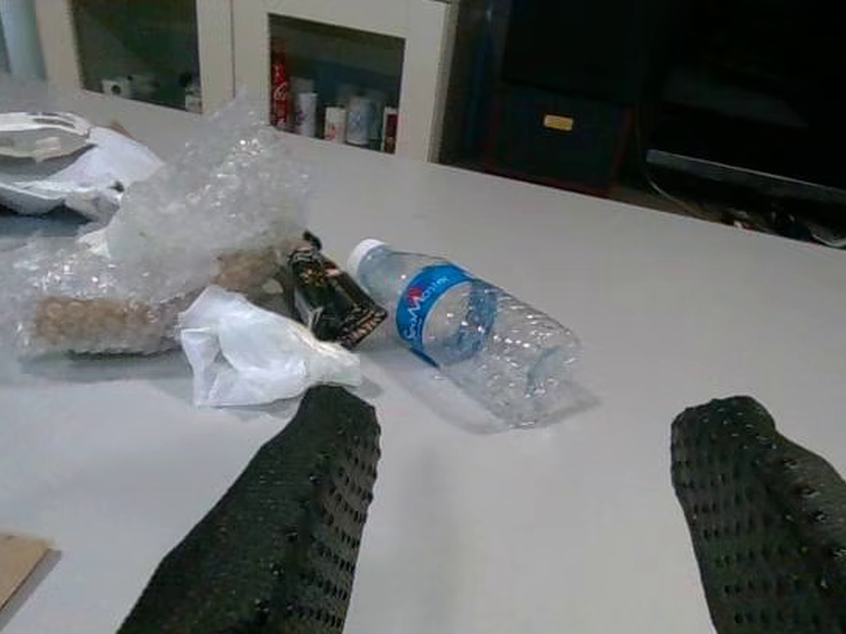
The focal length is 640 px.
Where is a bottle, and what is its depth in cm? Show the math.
Location: (507, 354)
Edges: (433, 362), (487, 282)
Span in the image = √((487 - 433)² + (362 - 282)²) = 97 px
Real span ≈ 5.0 cm
Depth = focal length · real span / span in the image = 640 · 5.0 / 97 = 33.0 cm
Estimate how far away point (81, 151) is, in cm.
48.1
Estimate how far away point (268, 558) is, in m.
0.061
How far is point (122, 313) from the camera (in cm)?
27.3
